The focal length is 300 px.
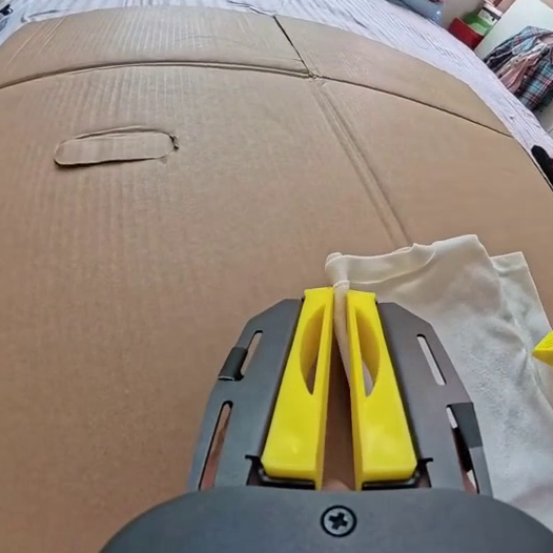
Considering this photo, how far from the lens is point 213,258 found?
0.760 ft

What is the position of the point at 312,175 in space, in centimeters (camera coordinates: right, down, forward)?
(3.6, -10.7, 30.3)

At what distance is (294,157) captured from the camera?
0.31 meters

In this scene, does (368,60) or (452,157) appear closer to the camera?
(452,157)

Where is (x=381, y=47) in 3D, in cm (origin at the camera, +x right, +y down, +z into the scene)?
(24.2, -59.9, 60.9)

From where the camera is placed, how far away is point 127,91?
0.972ft

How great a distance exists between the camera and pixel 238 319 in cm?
21.5

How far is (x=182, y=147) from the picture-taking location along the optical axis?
27.5 centimetres

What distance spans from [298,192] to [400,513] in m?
0.28

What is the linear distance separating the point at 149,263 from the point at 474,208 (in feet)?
1.43

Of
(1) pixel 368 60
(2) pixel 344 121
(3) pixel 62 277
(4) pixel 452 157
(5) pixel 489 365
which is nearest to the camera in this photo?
(3) pixel 62 277

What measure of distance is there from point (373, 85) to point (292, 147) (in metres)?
0.30

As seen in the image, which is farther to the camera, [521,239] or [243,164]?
[521,239]

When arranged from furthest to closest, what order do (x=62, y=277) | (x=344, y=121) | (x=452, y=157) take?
1. (x=452, y=157)
2. (x=344, y=121)
3. (x=62, y=277)

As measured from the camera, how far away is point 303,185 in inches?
11.52

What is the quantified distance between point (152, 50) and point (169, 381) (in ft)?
1.44

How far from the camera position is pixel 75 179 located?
0.758 ft

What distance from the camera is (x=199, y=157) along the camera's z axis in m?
0.28

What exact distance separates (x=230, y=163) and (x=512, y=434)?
1.272ft

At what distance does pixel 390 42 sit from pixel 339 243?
3.044 feet

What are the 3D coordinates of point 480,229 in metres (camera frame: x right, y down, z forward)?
(0.292, -0.072, 0.361)

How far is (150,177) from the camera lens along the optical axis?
0.25m

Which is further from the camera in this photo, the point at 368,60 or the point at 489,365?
the point at 368,60
